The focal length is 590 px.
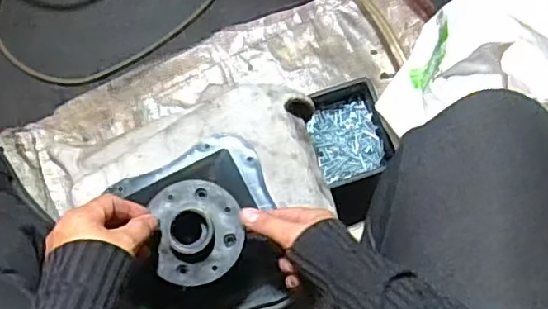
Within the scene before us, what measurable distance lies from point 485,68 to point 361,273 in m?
0.28

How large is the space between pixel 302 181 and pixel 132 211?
0.19 meters

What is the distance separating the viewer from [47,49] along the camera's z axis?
0.98 meters

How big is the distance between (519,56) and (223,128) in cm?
31.5

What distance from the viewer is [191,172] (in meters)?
0.64

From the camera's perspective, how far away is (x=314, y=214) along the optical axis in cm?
53.5

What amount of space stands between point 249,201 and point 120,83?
40.4cm

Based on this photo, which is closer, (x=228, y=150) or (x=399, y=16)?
(x=228, y=150)

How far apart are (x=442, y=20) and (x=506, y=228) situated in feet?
0.91

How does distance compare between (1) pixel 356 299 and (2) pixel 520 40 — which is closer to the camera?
(1) pixel 356 299

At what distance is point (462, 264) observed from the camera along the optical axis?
0.48m

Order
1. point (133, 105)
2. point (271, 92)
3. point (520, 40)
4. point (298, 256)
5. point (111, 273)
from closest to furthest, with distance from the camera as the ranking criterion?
1. point (111, 273)
2. point (298, 256)
3. point (520, 40)
4. point (271, 92)
5. point (133, 105)

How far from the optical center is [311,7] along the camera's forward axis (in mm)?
967

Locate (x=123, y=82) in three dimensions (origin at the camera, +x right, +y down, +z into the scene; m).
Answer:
(-0.235, -0.113, 0.932)

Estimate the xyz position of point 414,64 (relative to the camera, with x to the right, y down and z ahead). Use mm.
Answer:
(163, -105, 681)

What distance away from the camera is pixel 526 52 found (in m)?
0.58

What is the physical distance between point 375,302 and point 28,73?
0.73 meters

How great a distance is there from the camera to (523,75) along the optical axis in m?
0.58

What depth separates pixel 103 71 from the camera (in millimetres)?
940

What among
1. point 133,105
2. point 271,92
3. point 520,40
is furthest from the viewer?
point 133,105

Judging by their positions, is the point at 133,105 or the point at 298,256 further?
the point at 133,105

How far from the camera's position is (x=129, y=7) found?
99.3 cm

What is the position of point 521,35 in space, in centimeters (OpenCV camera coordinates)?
(24.8, -11.9, 58.8)
